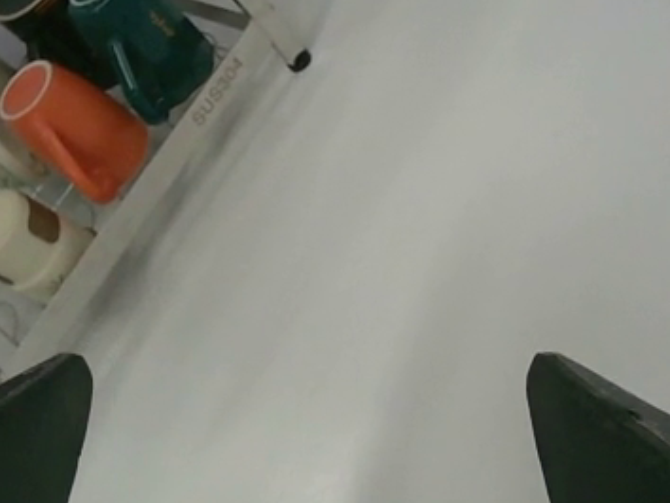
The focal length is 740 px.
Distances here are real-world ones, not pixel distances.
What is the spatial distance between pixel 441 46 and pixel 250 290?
249 mm

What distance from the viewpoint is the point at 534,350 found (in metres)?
0.459

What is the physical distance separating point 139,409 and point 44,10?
1.118ft

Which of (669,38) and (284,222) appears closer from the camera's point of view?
(669,38)

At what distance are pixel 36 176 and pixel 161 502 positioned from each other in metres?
0.298

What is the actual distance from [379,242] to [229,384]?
0.510ft

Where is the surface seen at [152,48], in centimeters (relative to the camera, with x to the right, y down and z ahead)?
(-14.8, -16.5, 60.2)

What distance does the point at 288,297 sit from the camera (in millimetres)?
567

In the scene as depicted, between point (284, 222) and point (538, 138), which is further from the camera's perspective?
point (284, 222)

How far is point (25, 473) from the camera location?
0.375 feet

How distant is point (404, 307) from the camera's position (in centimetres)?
51.5

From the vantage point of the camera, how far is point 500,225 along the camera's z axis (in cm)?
50.6

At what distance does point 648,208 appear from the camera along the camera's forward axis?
462 mm

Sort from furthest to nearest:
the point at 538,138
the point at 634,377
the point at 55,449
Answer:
the point at 538,138
the point at 634,377
the point at 55,449

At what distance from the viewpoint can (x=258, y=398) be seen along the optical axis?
0.542 metres

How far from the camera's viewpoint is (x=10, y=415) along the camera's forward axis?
10.9 cm

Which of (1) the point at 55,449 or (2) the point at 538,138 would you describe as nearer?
(1) the point at 55,449

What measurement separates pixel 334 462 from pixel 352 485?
21 mm

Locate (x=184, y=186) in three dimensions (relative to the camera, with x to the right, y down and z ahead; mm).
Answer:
(-138, -60, 680)

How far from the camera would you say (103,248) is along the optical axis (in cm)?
58.9

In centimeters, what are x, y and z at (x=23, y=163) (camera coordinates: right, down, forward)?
(-26.6, -7.5, 63.0)

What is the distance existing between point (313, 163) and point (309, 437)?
22.7 centimetres

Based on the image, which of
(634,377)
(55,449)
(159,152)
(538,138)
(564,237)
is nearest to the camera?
(55,449)
